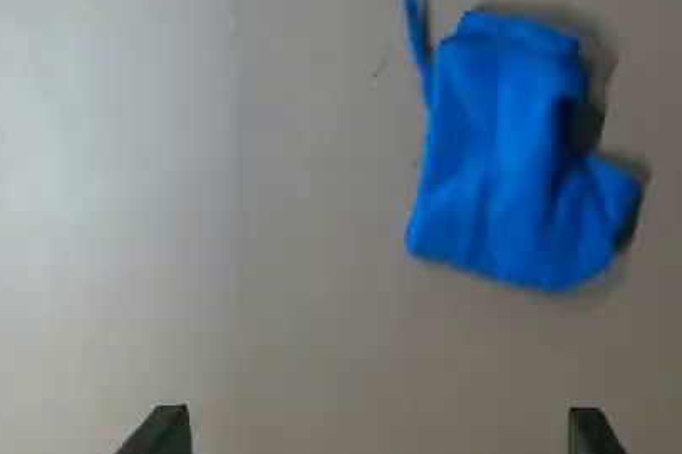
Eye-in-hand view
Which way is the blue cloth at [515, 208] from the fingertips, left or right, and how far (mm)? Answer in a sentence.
Measured left/right from the fingertips, the blue cloth at [515, 208] sits 61 millimetres to the right.
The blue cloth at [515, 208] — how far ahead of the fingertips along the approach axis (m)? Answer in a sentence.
The along-axis distance from the fingertips to the blue cloth at [515, 208] works out to 0.208 metres.
